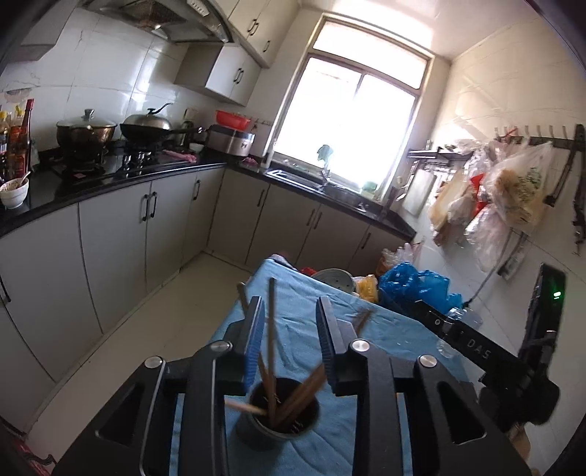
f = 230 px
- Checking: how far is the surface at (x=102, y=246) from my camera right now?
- It's 633 millimeters away.
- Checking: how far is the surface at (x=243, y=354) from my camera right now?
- It's 73 millimeters away.
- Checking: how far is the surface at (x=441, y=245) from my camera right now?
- It's 1039 millimeters away.
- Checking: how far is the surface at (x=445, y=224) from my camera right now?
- It's 953 millimeters away.
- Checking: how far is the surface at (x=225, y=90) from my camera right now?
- It's 1337 millimeters away.
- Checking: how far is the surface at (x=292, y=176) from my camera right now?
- It's 1746 millimeters away.
